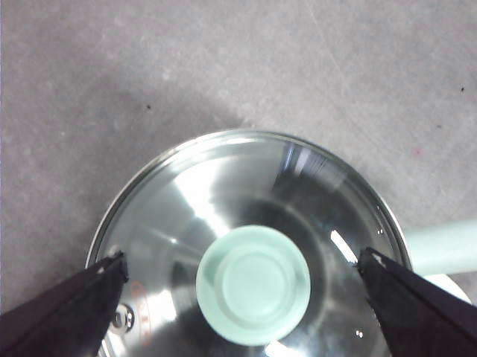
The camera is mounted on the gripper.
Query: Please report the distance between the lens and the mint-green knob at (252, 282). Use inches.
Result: around 4.9 in
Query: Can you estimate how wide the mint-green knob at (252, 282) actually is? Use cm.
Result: around 4.8 cm
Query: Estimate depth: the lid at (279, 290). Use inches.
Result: around 5.0 in
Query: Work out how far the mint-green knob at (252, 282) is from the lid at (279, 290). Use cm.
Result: around 1.1 cm
